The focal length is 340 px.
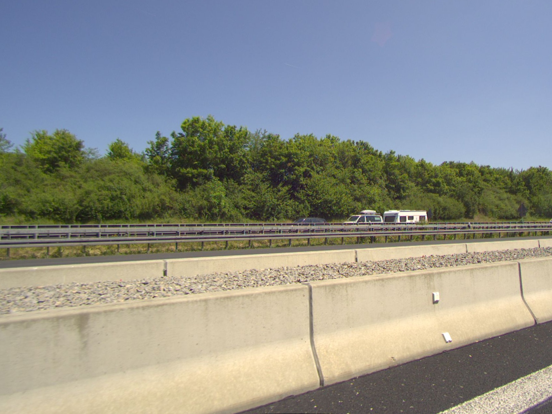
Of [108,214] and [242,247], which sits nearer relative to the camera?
[242,247]

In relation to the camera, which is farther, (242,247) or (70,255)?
(242,247)

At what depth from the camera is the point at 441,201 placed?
57.9 metres

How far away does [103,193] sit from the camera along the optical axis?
122ft

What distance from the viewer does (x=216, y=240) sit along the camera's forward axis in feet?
67.7

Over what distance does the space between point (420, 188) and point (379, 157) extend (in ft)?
34.2

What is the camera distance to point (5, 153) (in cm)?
4154

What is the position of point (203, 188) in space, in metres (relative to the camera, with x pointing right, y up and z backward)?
(-8.97, 2.22, -42.98)

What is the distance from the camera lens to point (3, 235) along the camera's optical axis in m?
17.0

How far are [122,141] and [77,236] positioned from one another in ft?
122

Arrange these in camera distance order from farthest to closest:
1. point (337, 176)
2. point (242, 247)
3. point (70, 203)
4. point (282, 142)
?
point (337, 176) > point (282, 142) > point (70, 203) > point (242, 247)

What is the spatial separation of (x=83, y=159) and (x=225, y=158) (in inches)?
656

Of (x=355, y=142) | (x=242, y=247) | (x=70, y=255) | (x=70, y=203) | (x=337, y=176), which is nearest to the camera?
(x=70, y=255)

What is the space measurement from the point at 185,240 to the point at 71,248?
17.7 ft

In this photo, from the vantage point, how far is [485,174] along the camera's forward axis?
74.9 m

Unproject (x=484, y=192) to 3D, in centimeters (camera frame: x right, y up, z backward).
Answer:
(4454, 295, -6954)

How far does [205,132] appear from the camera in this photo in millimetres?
48159

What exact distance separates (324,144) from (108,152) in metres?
32.2

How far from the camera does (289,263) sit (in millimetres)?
5856

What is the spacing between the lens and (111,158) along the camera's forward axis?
4280 cm

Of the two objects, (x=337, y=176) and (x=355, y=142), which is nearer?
(x=337, y=176)

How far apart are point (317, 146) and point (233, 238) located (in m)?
32.6

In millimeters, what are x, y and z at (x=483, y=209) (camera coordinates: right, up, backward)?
(41906, -565, -65756)
